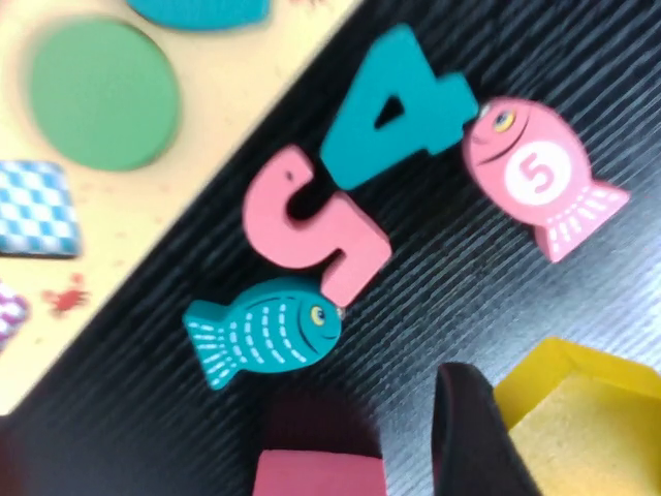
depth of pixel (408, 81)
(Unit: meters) 0.141 metres
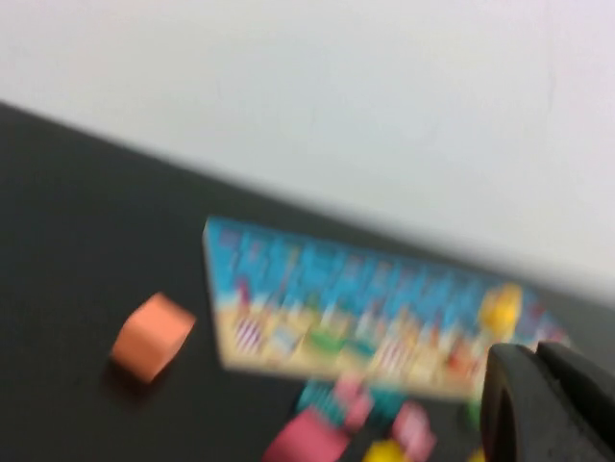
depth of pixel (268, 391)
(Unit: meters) 0.442 metres
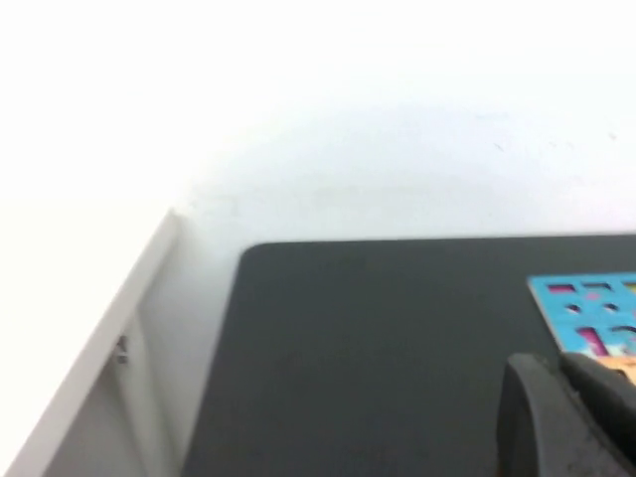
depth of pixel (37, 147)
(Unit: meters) 0.684 metres
